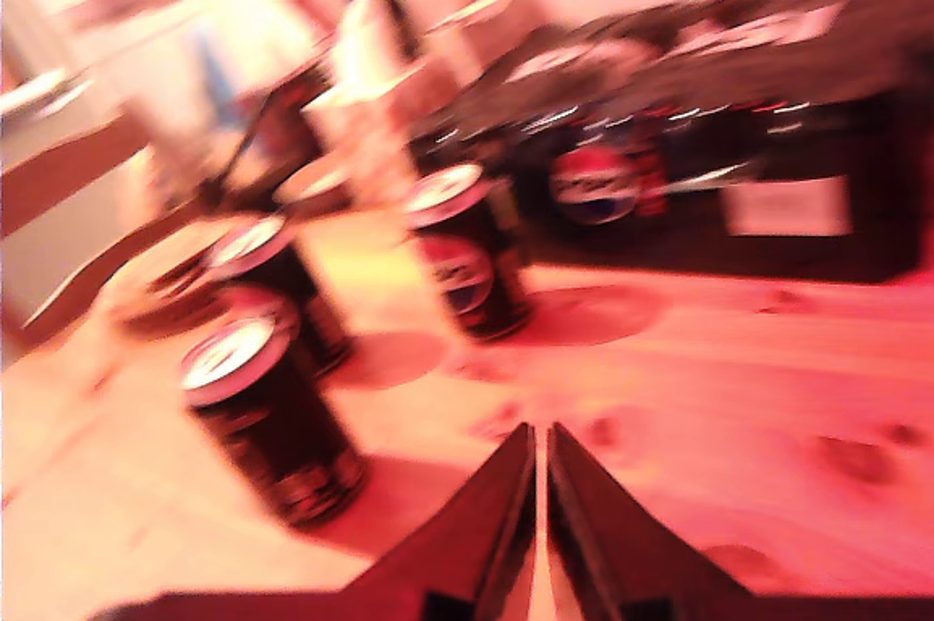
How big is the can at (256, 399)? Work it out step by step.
Real size ≈ 12.4 cm
Opposite edges: (218, 332), (325, 518)
Size in the image = √((325 − 218)² + (518 − 332)²) = 215 px
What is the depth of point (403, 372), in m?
0.53
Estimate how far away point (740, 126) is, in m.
0.43
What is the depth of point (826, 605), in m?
0.06
